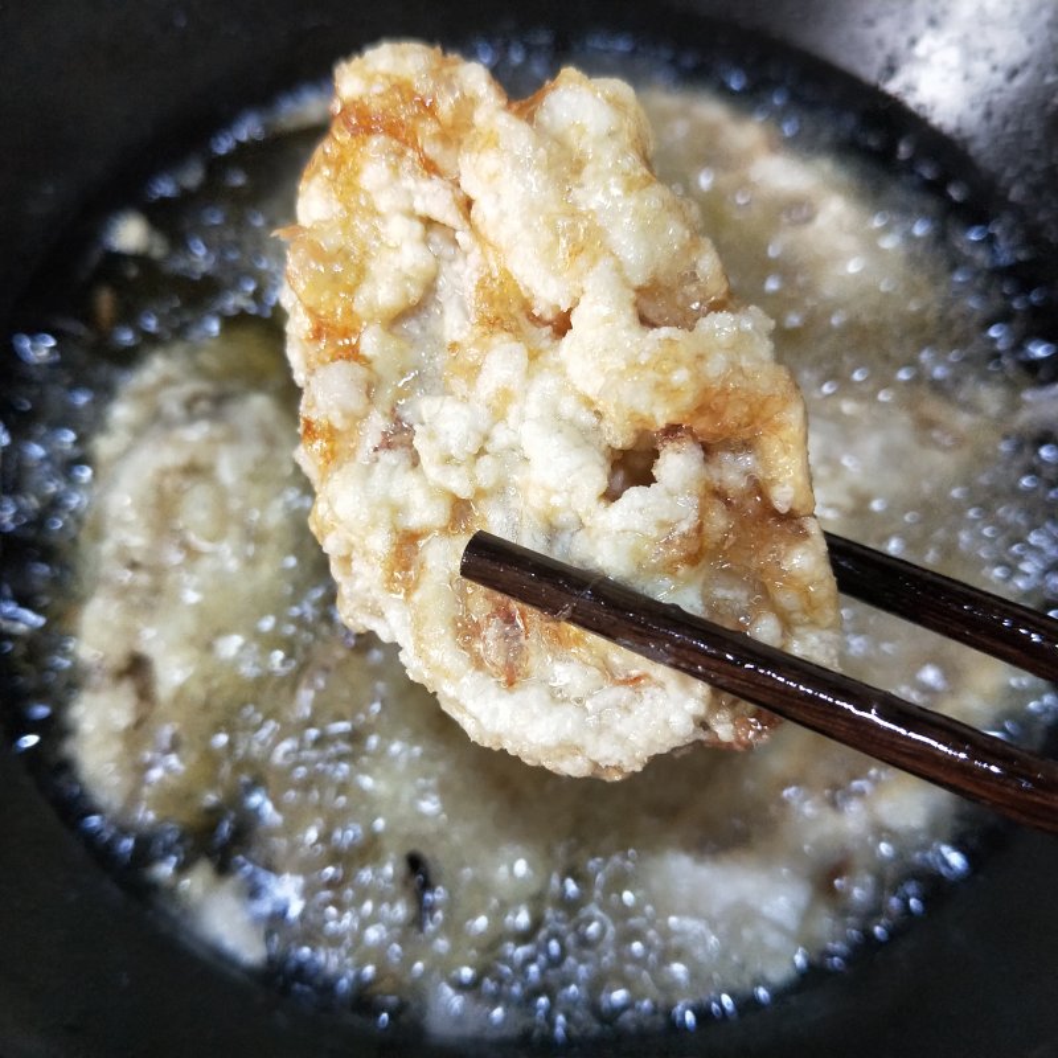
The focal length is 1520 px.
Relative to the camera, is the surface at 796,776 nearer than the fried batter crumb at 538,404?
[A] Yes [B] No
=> [B] No
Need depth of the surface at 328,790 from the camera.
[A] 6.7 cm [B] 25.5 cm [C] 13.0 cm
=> [B] 25.5 cm
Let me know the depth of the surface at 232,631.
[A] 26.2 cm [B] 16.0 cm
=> [A] 26.2 cm
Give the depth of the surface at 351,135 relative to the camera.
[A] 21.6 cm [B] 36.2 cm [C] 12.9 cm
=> [A] 21.6 cm
